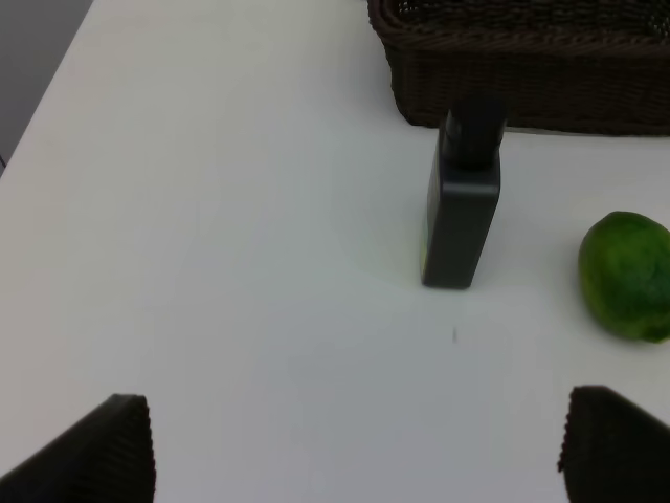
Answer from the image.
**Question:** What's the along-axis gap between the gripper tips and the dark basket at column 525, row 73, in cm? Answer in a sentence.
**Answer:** In the pointing direction, the distance still to close between the jaws and the dark basket at column 525, row 73 is 37.5 cm.

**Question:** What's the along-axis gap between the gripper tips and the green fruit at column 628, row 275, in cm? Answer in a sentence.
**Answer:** In the pointing direction, the distance still to close between the jaws and the green fruit at column 628, row 275 is 24.3 cm.

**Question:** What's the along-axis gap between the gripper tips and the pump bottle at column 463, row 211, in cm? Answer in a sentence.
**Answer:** In the pointing direction, the distance still to close between the jaws and the pump bottle at column 463, row 211 is 23.7 cm.

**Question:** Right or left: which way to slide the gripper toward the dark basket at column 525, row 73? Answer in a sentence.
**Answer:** Relative to the gripper, the dark basket at column 525, row 73 is on the right.

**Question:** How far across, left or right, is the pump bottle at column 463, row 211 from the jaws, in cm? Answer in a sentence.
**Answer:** I need to move sideways to line up with the pump bottle at column 463, row 211, and the move is 6.8 cm right.

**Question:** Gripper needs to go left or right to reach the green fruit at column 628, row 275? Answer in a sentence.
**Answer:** In this image, the green fruit at column 628, row 275 sits on the gripper's right.

